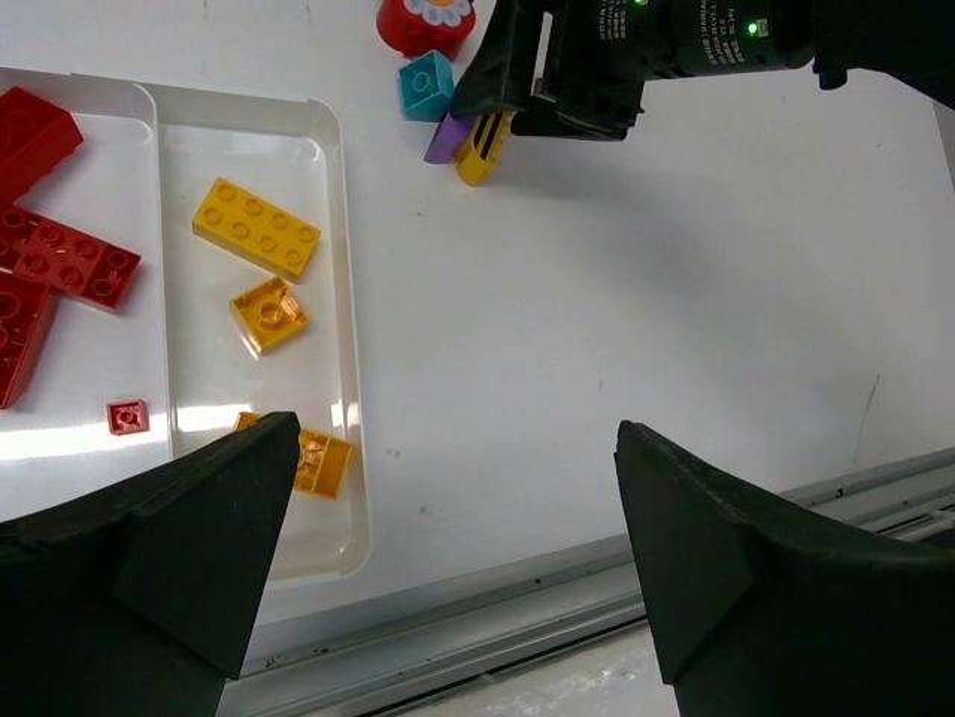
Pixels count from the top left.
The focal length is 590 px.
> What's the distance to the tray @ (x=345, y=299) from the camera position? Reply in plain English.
The tray @ (x=345, y=299) lies at roughly 14 in from the camera.
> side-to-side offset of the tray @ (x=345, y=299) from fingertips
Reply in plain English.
The side-to-side move that centers the gripper on the tray @ (x=345, y=299) is 3 in to the left.
